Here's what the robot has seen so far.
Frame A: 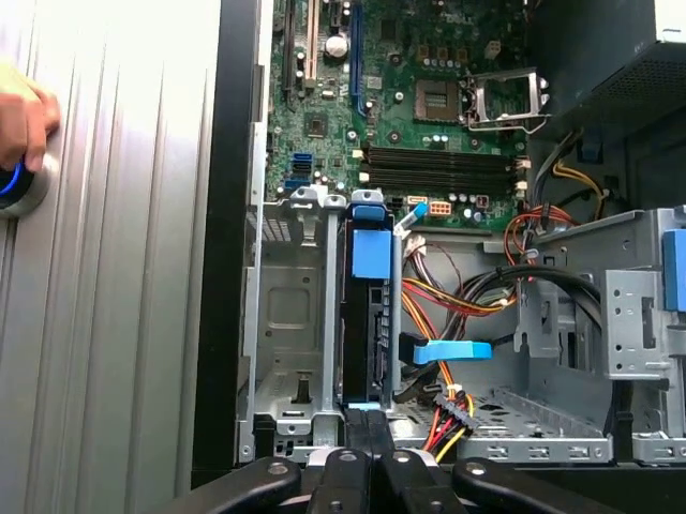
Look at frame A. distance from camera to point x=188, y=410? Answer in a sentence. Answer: Relative to the camera, point x=188, y=410 sits at a depth of 36.5 centimetres.
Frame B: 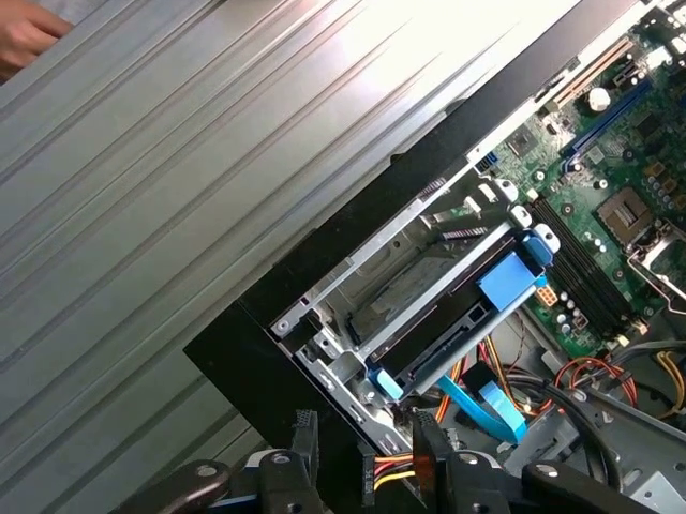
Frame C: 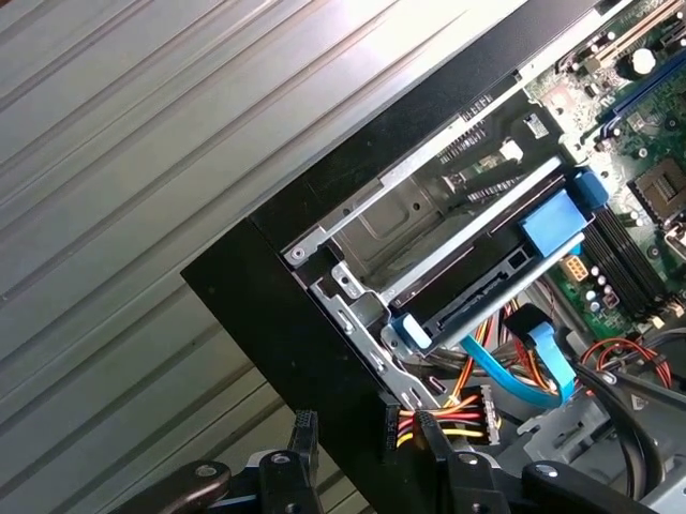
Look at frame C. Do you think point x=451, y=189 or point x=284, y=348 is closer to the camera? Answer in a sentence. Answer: In the comparison between point x=451, y=189 and point x=284, y=348, the closer to the camera is point x=284, y=348.
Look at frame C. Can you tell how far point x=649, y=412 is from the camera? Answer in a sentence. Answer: Along the camera's viewing axis, point x=649, y=412 is 28.7 centimetres out.
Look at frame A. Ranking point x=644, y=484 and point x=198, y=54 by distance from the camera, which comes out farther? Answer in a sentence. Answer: Of point x=644, y=484 and point x=198, y=54, the more remote from the camera is point x=198, y=54.
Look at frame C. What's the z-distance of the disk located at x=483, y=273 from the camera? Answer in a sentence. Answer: From the lens, the disk located at x=483, y=273 is about 19.9 centimetres away.
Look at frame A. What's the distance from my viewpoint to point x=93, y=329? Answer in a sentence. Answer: Seen from the camera, point x=93, y=329 lies at a depth of 36.5 centimetres.
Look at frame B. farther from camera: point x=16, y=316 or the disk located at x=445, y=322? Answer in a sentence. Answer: Between point x=16, y=316 and the disk located at x=445, y=322, the object deeper in the scene is point x=16, y=316.
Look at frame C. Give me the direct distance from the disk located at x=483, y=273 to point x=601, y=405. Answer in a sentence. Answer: As the crow flies, the disk located at x=483, y=273 to point x=601, y=405 is 18.6 centimetres.
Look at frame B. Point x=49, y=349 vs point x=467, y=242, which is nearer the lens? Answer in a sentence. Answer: From the camera's viewpoint, the closer of point x=49, y=349 and point x=467, y=242 is point x=467, y=242.
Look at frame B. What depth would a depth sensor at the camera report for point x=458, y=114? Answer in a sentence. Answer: The range from the camera to point x=458, y=114 is 20.1 centimetres.
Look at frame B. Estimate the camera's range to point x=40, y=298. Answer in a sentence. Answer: The distance between the lens and point x=40, y=298 is 35.9 centimetres.
